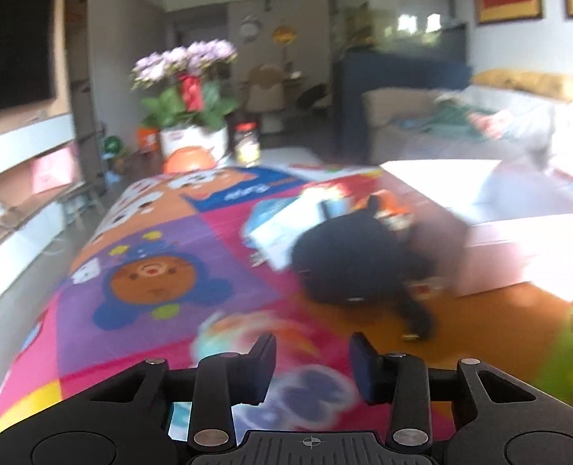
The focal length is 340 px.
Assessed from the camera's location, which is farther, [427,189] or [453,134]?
[453,134]

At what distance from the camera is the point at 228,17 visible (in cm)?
448.1

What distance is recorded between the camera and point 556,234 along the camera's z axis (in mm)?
256

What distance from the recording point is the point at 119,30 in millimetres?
2935

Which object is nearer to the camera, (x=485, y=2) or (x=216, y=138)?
(x=216, y=138)

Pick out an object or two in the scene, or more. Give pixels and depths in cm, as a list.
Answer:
- box (526, 240): 24.6 cm
- black plush toy (354, 261): 23.3 cm

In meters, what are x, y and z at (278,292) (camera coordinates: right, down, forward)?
(-0.007, 0.052, 0.290)

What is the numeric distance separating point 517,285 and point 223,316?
0.889ft

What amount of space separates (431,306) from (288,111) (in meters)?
4.187

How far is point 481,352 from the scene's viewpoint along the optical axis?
0.199 metres

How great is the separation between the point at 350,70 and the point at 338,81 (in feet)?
0.659

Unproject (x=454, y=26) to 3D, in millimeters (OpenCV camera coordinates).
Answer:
(1229, -1612, 1985)

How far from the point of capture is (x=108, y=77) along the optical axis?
2.814m

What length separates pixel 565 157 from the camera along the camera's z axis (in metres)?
0.831

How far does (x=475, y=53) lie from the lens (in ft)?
6.280

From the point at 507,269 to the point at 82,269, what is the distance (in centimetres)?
43.2

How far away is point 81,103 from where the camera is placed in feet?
7.314
